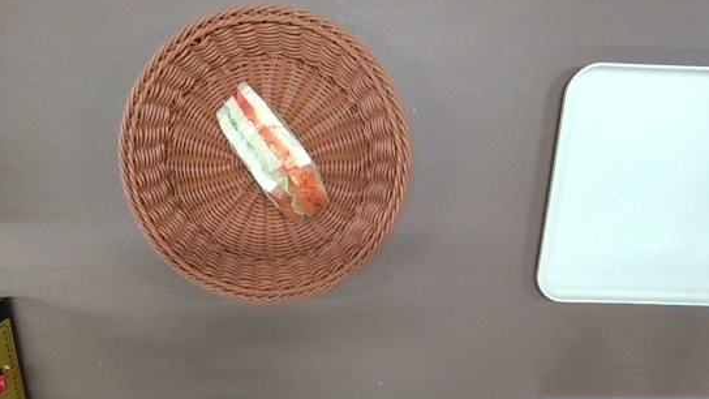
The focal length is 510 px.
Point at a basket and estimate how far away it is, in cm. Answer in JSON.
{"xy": [173, 213], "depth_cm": 54.9}
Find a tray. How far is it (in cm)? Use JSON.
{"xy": [636, 187], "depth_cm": 56.8}
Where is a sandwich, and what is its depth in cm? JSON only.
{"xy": [271, 151], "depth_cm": 44.8}
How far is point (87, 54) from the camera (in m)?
0.529
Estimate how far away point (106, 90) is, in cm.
54.0
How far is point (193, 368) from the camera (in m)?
0.627
